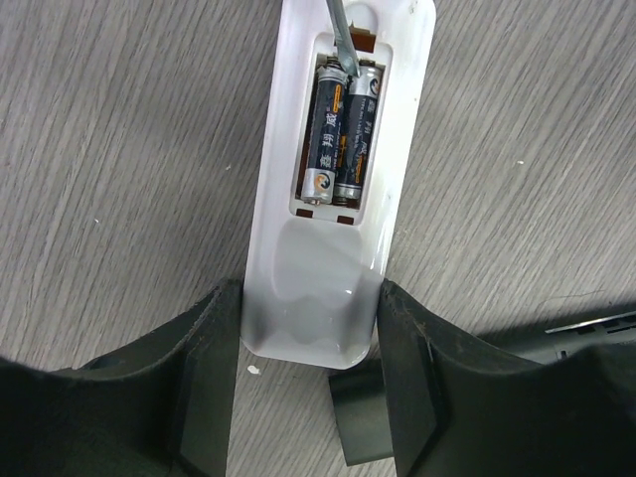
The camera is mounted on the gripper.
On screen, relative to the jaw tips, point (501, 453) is lower.
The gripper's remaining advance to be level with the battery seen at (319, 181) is 0.5 in.
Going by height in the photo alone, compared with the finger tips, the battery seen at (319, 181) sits higher.
